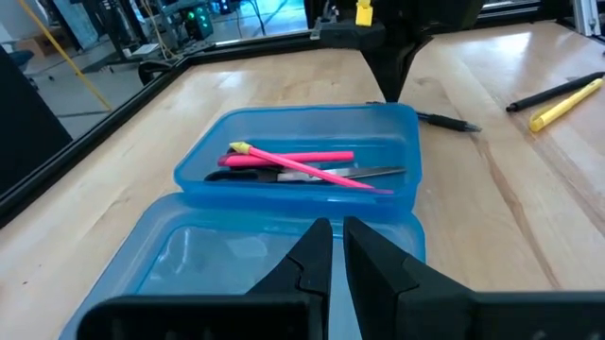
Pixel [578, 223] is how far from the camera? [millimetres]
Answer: Close to 216 mm.
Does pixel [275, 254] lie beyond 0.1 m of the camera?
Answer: yes
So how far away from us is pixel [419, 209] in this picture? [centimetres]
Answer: Roughly 25.2 cm from the viewpoint.
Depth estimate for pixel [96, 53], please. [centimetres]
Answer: I'd say 446.1 cm.
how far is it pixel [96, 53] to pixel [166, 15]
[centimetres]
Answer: 126.3 cm
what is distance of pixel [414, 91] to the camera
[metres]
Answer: Roughly 0.419 m from the viewpoint.
